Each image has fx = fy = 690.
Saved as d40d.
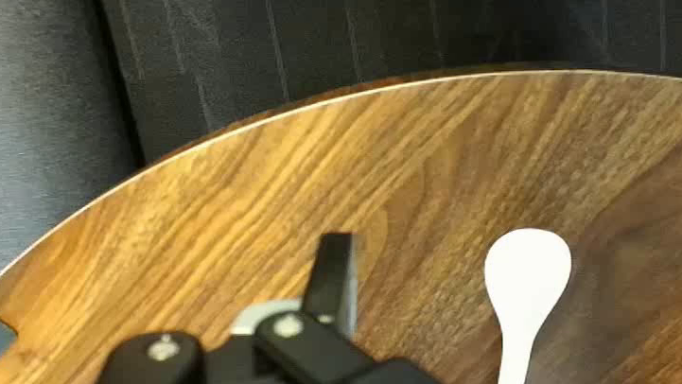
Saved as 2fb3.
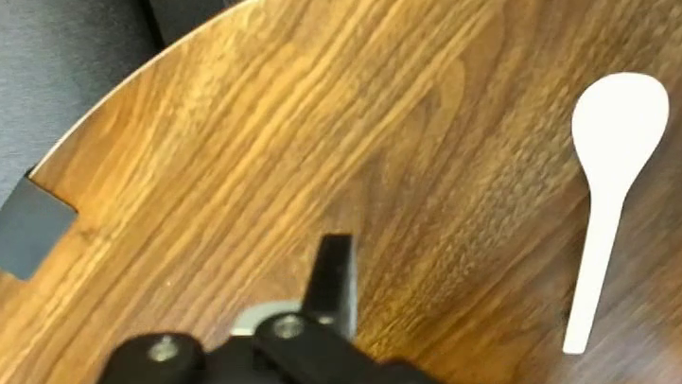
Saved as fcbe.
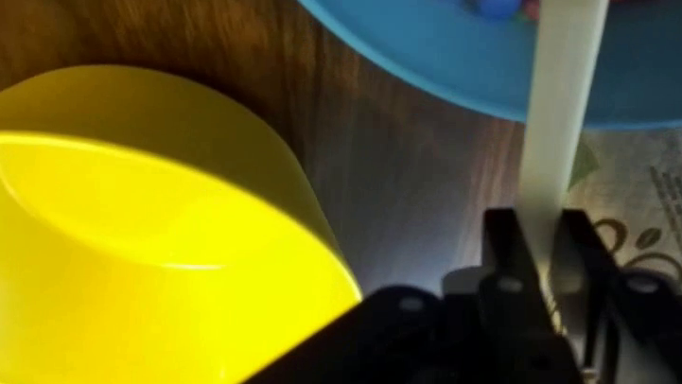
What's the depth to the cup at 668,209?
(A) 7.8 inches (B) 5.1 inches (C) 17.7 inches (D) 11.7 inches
(A)

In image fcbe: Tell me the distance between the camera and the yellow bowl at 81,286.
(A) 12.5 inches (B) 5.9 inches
(A)

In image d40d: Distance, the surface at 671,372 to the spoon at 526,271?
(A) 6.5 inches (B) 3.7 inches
(B)

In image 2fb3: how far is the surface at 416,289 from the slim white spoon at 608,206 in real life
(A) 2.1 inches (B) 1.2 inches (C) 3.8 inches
(C)

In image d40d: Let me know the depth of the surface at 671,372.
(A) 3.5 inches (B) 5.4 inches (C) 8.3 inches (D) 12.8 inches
(D)

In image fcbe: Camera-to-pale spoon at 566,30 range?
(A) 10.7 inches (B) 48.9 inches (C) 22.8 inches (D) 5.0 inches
(D)

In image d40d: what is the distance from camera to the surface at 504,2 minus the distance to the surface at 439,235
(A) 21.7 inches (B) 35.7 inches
(B)

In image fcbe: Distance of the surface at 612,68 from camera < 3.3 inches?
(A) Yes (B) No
(B)

